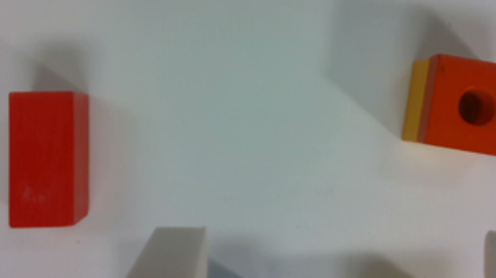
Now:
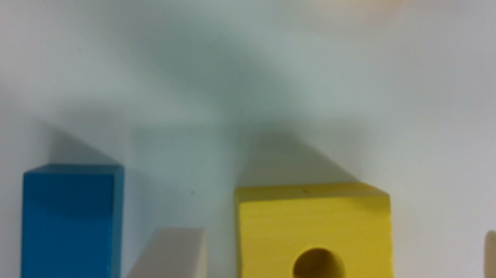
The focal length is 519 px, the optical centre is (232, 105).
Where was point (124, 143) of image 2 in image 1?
[260, 269]
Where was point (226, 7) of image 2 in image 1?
[338, 163]
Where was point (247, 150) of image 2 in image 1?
[355, 275]
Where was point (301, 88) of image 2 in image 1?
[398, 226]
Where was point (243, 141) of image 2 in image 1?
[353, 268]
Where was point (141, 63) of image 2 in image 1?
[273, 207]
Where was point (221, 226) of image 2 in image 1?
out of view
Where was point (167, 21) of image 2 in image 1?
[292, 174]
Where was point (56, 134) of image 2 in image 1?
[208, 263]
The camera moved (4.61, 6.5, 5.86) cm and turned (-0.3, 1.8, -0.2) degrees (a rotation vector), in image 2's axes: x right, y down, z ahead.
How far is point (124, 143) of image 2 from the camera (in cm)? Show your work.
In image 1: (260, 269)
Lens distortion: small
With the camera's turn undone = (260, 269) rotated by (0.3, -1.8, 0.2) degrees = (243, 266)
Shift in y = 266 - 143 = 123 px
Pixels from centre = 266 - 105 = 161 px
Depth = (focal length * move down - pixels from centre * move ahead) / shift = (519 * 6.5 - 161 * 5.86) / 123 = (3373.5 - 943.46) / 123 = 2430.04 / 123 = 19.8 cm
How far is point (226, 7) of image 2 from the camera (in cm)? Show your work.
In image 1: (338, 163)
Lens distortion: small
With the camera's turn undone = (338, 163) rotated by (0.3, -1.8, 0.2) degrees = (321, 160)
Shift in y = 160 - 7 = 153 px
Pixels from centre = 160 - 105 = 55 px
Depth = (focal length * move down - pixels from centre * move ahead) / shift = (519 * 6.5 - 55 * 5.86) / 153 = (3373.5 - 322.3) / 153 = 3051.2 / 153 = 19.9 cm
